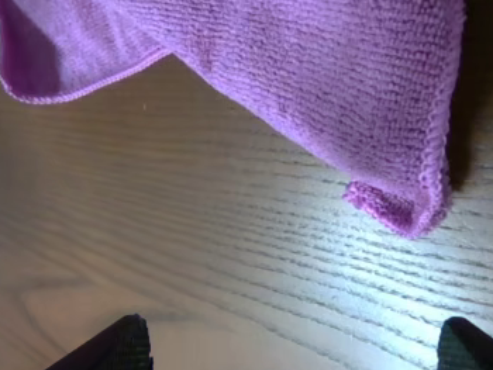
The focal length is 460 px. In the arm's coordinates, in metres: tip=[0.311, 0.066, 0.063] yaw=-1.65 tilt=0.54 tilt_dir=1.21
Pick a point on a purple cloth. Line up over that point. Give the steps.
Purple cloth: pixel (311, 17)
Where the gripper would land: (400, 231)
Gap right in the picture: about -0.020 m
Gap up in the picture: about 0.069 m
Picture right, in the arm's axes = (cos(yaw), sin(yaw)) = (cos(-1.65), sin(-1.65)) = (-0.079, -0.997)
Picture up, in the arm's axes = (-sin(yaw), cos(yaw)) = (0.997, -0.079)
Move = gap right * picture right + gap up * picture up = -0.020 * (-0.079, -0.997) + 0.069 * (0.997, -0.079) = (0.070, 0.014) m
Target = tip + move = (0.311, 0.066) + (0.070, 0.014) = (0.381, 0.080) m
Distance to move = sqrt(0.070^2 + 0.014^2) = 0.071 m
Already lined up (within 0.02 m)? 0.071 >= 0.02, so no
